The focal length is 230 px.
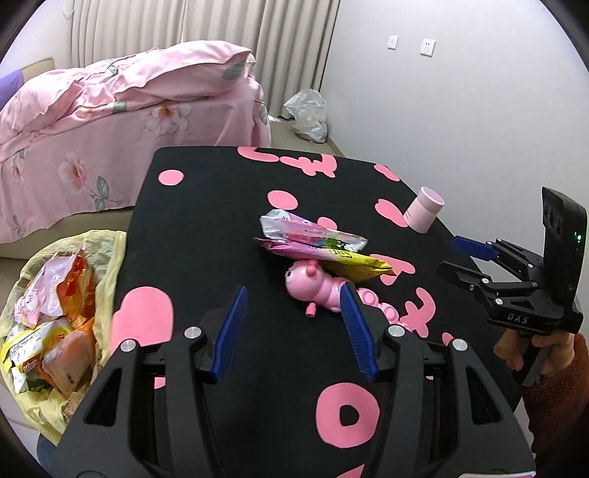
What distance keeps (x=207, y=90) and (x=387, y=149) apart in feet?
3.315

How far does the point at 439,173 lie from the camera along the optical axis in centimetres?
75.6

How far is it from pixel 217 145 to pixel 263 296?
0.353 m

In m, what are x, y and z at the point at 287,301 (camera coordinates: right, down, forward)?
(-0.004, 0.060, 0.197)

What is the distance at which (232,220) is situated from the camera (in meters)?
0.256

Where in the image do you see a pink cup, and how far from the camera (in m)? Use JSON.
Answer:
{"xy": [423, 213], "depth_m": 0.329}

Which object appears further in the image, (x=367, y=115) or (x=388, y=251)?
(x=367, y=115)

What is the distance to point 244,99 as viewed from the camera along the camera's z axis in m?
0.424

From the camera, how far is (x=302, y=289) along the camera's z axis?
18.2 centimetres

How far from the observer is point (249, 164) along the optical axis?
0.361 meters

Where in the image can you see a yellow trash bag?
(107,257)

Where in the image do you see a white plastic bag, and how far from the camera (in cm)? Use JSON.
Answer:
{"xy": [307, 116], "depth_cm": 161.6}

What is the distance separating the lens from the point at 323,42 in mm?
1536

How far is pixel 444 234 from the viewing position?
1.220ft

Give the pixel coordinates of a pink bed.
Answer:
(110, 121)

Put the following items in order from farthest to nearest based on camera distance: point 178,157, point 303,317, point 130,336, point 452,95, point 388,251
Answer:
1. point 452,95
2. point 178,157
3. point 388,251
4. point 303,317
5. point 130,336

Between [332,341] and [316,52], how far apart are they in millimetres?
2324

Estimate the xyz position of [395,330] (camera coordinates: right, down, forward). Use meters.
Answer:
(0.040, 0.037, 0.075)

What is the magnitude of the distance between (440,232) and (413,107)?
805 millimetres

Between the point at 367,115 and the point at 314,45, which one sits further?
the point at 314,45

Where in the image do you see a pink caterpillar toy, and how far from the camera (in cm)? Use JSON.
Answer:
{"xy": [320, 289], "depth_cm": 18.7}

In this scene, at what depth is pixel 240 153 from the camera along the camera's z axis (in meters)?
0.380
